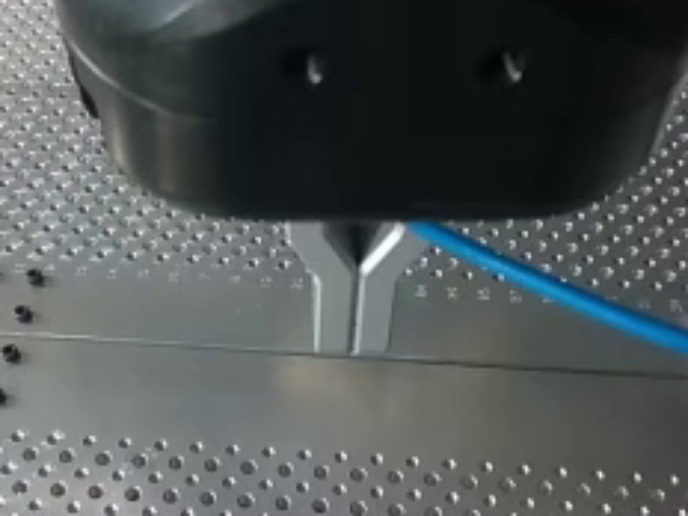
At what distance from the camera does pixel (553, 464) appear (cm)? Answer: 50.2 centimetres.
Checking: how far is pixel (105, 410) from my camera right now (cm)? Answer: 50.4 centimetres.
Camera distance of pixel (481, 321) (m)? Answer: 0.567 metres.
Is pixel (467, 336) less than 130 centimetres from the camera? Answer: Yes.
